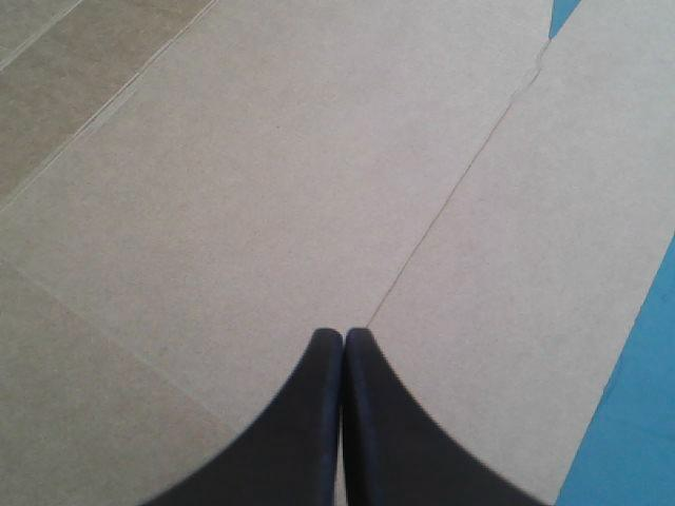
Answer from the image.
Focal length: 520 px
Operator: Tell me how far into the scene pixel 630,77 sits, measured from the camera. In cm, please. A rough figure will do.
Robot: about 29 cm
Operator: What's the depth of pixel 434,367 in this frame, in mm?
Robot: about 230 mm
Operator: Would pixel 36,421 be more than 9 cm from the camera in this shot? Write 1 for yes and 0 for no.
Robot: 1
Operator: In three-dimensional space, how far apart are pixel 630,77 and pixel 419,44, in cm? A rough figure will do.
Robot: about 12 cm
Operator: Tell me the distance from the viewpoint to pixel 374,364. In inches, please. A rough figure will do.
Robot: about 4 in
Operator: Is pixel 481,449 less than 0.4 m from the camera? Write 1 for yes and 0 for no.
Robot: 1
